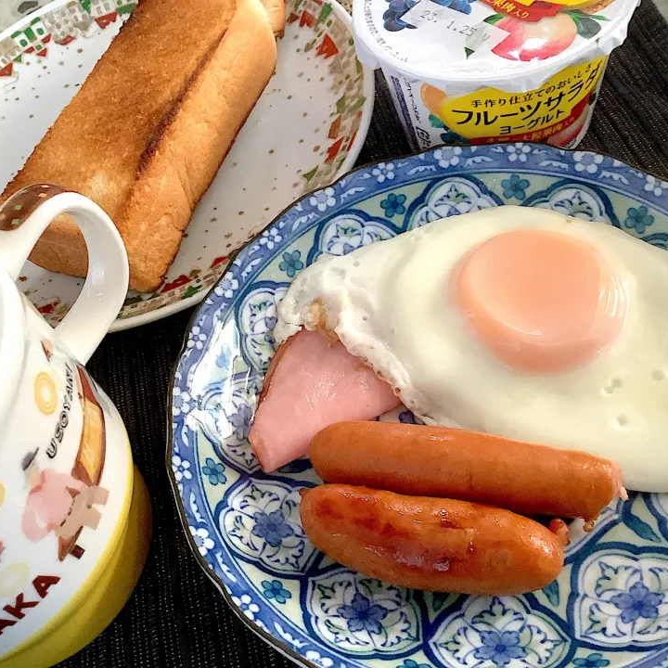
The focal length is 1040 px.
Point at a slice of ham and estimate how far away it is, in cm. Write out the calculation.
Pixel: (312, 396)
Edges: (250, 441), (360, 361)
Apparent size = sqrt((360 - 250)^2 + (441 - 361)^2) = 136 px
Real size ≈ 3.5 cm
Distance from the camera = focal length * real size / apparent size = 1040 * 3.5 / 136 = 26.8 cm
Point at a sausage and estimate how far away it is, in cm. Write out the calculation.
Pixel: (466, 467)
Edges: (310, 444), (624, 492)
Apparent size = sqrt((624 - 310)^2 + (492 - 444)^2) = 318 px
Real size ≈ 7.4 cm
Distance from the camera = focal length * real size / apparent size = 1040 * 7.4 / 318 = 24.2 cm
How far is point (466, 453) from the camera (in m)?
0.243
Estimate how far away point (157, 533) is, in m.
0.270
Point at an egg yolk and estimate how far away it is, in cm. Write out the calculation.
Pixel: (539, 300)
Edges: (452, 276), (623, 322)
Apparent size = sqrt((623 - 452)^2 + (322 - 276)^2) = 177 px
Real size ≈ 4.5 cm
Distance from the camera = focal length * real size / apparent size = 1040 * 4.5 / 177 = 26.4 cm
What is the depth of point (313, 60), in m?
0.352
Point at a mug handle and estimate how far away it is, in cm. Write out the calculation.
Pixel: (100, 258)
Edges: (19, 191), (111, 323)
Apparent size = sqrt((111 - 19)^2 + (323 - 191)^2) = 161 px
Real size ≈ 3.8 cm
Distance from the camera = focal length * real size / apparent size = 1040 * 3.8 / 161 = 24.5 cm
